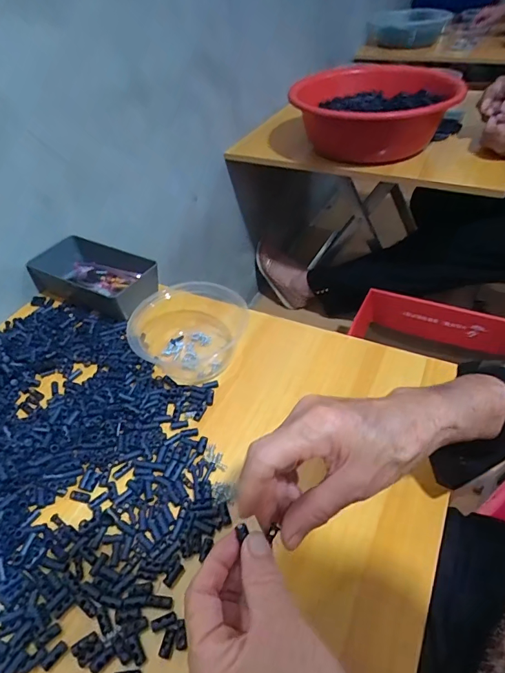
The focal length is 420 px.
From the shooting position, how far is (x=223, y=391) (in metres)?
0.469

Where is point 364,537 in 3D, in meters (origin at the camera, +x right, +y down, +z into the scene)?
(0.094, 0.169, 0.351)

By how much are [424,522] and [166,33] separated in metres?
0.871

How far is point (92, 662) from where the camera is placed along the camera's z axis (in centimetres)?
29.8

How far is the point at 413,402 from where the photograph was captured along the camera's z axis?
0.289 meters

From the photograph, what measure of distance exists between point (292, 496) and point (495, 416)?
15.6 cm

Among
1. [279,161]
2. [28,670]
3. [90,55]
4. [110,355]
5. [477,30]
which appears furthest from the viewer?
[477,30]

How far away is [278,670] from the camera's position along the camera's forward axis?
0.673 ft

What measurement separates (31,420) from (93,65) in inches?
23.41

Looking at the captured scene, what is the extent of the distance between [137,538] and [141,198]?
0.778 m

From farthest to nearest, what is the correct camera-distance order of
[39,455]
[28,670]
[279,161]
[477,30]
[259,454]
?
[477,30]
[279,161]
[39,455]
[28,670]
[259,454]

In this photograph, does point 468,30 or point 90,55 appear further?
point 468,30

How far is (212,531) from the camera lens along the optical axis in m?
0.357

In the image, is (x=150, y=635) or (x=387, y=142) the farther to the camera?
(x=387, y=142)

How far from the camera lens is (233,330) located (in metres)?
0.538

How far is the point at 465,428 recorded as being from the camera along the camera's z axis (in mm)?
287

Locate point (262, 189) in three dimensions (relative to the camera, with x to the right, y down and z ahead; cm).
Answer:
(3.6, -52.9, 149.9)

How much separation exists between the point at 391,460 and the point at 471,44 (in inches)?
68.12

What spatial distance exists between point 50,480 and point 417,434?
33.7 centimetres

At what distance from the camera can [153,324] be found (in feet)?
1.806

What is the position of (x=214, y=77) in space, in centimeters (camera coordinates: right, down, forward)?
(-8.0, -53.6, 86.3)

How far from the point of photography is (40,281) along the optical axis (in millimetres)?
623

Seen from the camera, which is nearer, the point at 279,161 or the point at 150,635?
the point at 150,635
